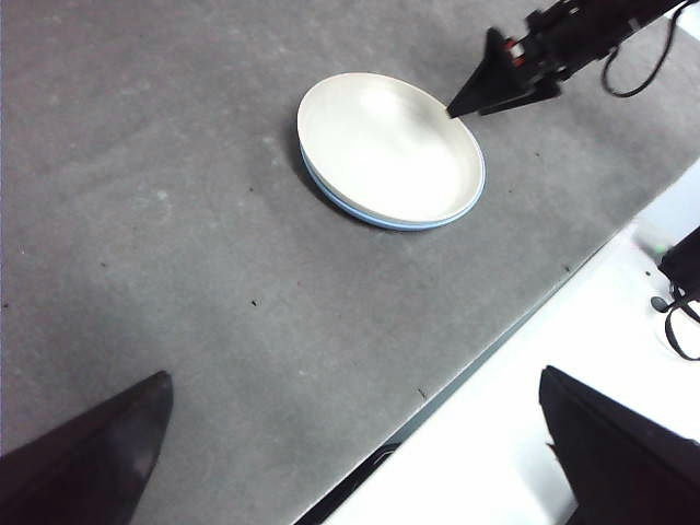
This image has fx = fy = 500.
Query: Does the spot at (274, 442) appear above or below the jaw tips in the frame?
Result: below
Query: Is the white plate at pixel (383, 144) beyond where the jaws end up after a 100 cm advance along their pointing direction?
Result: nope
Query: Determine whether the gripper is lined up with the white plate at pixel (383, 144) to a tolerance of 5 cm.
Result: yep
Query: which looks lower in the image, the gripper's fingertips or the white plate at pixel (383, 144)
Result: the gripper's fingertips
